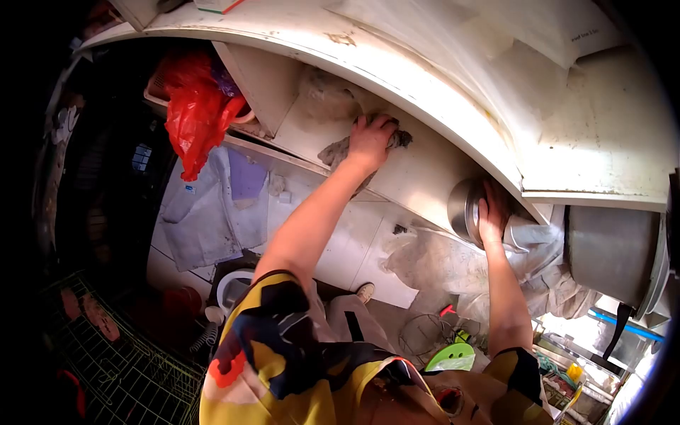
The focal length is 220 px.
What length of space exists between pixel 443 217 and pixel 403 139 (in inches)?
9.97

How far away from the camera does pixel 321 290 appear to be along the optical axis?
125.0 centimetres

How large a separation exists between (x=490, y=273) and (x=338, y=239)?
931mm

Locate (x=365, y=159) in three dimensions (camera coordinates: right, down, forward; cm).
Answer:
(2.4, -11.1, 37.7)

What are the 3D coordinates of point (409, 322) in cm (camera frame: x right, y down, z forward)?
(38.5, 67.8, 132.4)

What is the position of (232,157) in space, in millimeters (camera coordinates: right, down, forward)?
(-650, -352, 1017)

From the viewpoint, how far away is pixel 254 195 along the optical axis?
1.09 m

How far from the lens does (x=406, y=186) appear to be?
0.53 meters

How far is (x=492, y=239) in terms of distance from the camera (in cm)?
42.9

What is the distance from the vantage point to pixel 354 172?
36.3 cm

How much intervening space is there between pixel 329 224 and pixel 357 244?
939 mm

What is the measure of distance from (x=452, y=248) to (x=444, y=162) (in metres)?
0.26

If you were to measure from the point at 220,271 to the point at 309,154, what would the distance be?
3.312 ft

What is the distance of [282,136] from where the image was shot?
461mm

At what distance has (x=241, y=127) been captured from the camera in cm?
43.7

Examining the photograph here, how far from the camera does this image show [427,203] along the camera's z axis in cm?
54.4

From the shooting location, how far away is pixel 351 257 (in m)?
1.25
